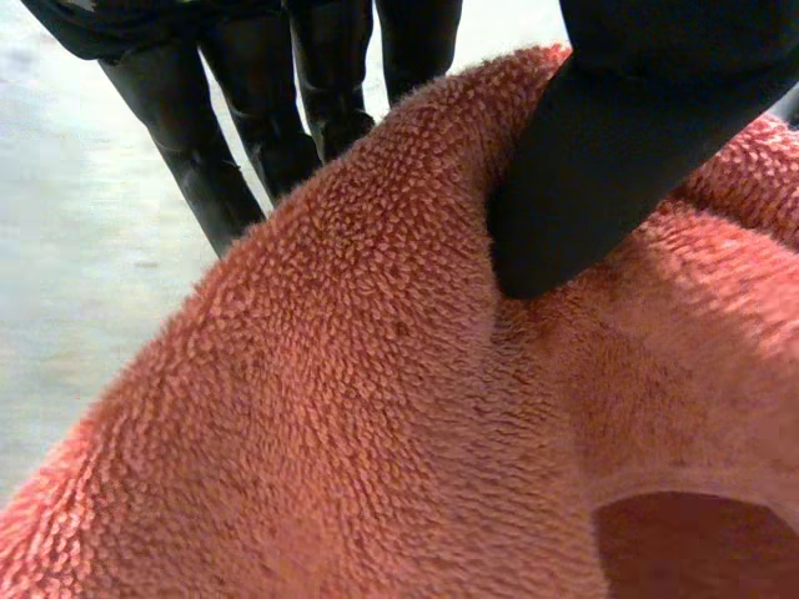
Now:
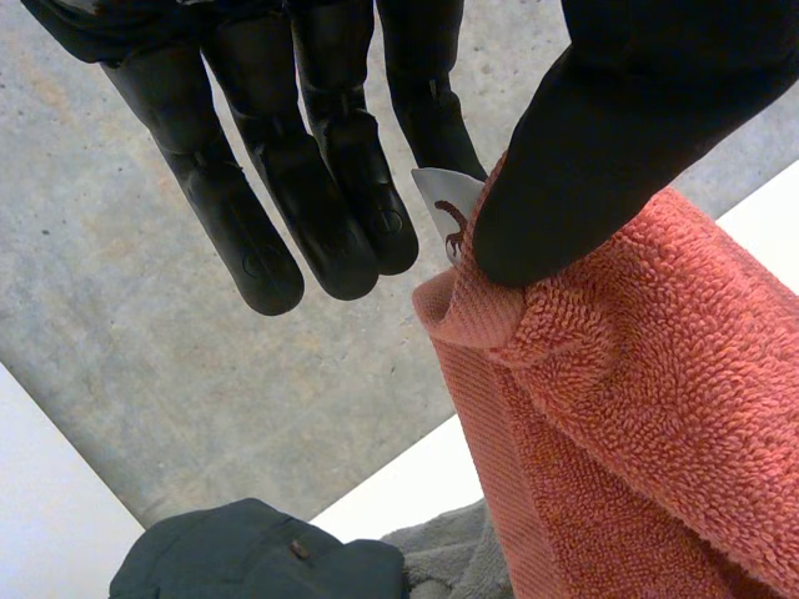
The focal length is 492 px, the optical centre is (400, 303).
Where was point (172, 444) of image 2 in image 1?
out of view
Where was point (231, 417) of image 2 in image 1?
out of view
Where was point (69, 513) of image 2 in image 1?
out of view
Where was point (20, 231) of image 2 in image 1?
out of view
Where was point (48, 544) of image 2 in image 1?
out of view
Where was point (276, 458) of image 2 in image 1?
out of view
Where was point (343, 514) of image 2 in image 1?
out of view
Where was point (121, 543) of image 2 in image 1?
out of view
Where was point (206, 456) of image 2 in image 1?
out of view
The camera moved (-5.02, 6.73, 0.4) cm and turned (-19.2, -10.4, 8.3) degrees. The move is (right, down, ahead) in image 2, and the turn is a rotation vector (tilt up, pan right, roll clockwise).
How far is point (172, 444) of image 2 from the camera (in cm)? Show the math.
Match in image 1: out of view, so can't triangulate
Estimated depth ≈ 59.9 cm
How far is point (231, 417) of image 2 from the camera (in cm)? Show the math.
Match in image 1: out of view, so can't triangulate
Estimated depth ≈ 60.9 cm
